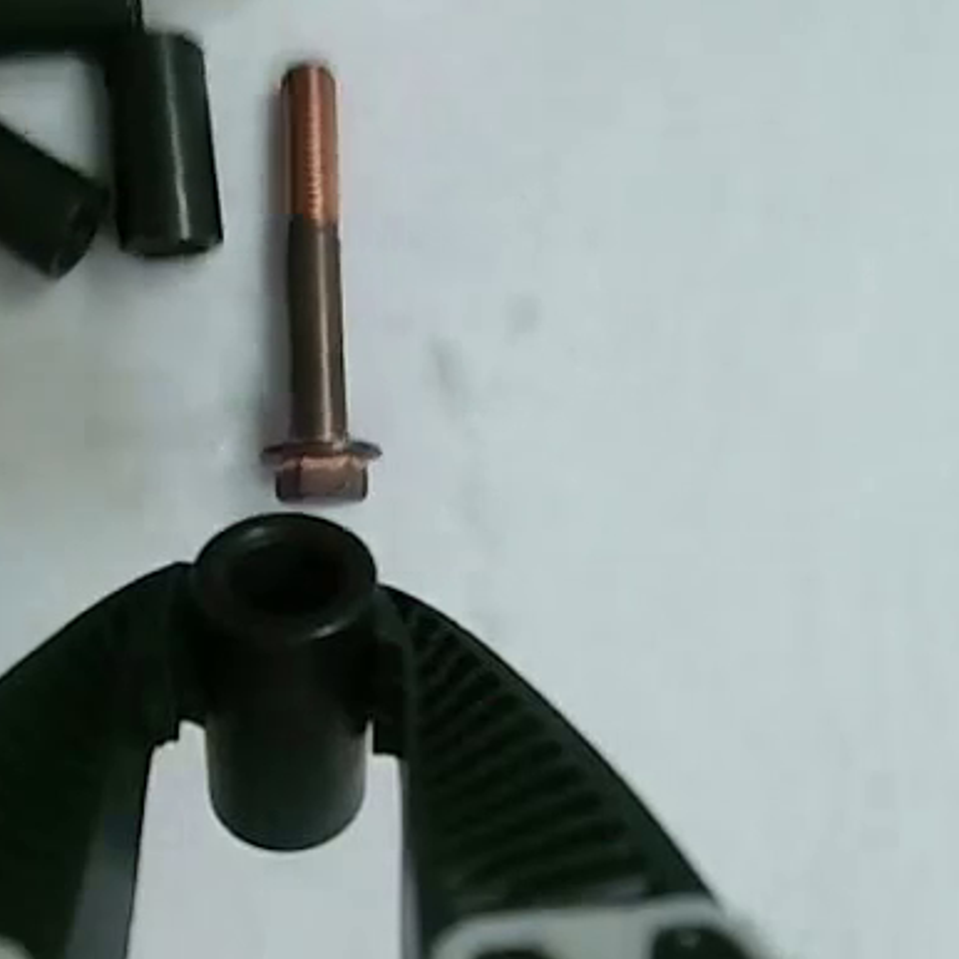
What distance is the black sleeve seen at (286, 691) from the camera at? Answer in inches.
around 4.6 inches

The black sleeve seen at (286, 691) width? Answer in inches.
around 0.8 inches

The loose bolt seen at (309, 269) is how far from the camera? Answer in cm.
around 19.1 centimetres

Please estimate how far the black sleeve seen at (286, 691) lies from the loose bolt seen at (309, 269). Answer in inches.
around 3.7 inches

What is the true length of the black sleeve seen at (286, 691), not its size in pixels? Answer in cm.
around 3.9 centimetres

